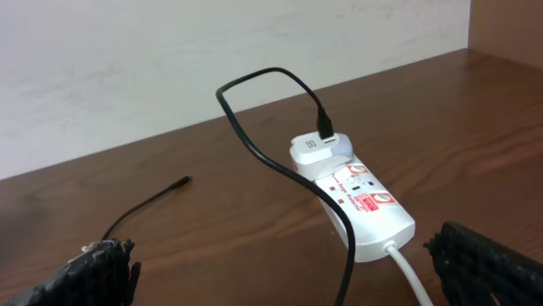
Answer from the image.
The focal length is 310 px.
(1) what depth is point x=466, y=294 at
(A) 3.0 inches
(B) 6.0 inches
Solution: (A) 3.0 inches
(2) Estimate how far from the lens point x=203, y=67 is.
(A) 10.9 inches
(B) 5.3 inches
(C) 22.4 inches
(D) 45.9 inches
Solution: (C) 22.4 inches
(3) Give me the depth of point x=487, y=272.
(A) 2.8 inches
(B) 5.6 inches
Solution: (A) 2.8 inches
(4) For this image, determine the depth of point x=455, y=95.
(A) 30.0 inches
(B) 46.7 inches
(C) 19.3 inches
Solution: (C) 19.3 inches
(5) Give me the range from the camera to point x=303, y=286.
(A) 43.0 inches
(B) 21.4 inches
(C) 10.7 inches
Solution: (C) 10.7 inches
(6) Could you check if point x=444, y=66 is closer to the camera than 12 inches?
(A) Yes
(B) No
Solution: (B) No
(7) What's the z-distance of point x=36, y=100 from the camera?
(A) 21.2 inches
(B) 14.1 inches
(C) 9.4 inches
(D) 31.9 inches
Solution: (A) 21.2 inches
